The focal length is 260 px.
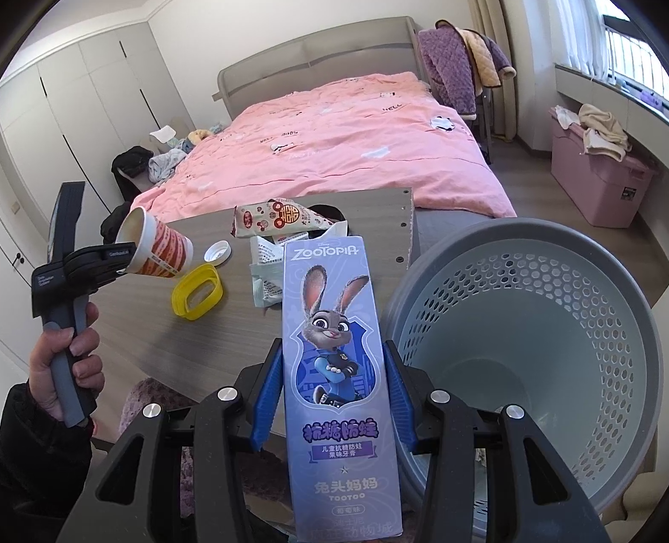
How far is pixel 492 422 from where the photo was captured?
0.062 m

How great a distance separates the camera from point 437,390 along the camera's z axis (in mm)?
75

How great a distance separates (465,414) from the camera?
63 millimetres

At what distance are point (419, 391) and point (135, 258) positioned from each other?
251 mm

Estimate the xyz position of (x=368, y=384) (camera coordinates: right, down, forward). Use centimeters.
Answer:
(1.4, 4.6, 9.8)

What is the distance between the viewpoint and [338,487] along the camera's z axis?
7.3 centimetres

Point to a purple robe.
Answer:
(453, 68)

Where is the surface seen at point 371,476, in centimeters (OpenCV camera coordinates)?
(1.4, 7.7, 7.6)

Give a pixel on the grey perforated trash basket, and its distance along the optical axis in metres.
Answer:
(525,335), 0.261 metres

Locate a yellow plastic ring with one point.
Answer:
[197,293]

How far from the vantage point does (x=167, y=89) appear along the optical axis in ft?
6.344

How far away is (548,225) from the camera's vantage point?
17.6 centimetres

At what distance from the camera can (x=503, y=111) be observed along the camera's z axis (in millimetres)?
1435

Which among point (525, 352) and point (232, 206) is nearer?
point (525, 352)

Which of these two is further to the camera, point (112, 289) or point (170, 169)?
point (170, 169)

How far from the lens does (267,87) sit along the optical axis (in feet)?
6.207

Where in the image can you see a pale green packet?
(267, 272)

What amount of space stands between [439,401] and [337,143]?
2.693ft

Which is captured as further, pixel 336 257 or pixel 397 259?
pixel 397 259

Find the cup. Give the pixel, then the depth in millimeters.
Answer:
[159,247], 217 millimeters

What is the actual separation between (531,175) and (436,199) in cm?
140.6

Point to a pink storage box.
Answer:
(598, 182)

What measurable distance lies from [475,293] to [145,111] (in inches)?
119.09
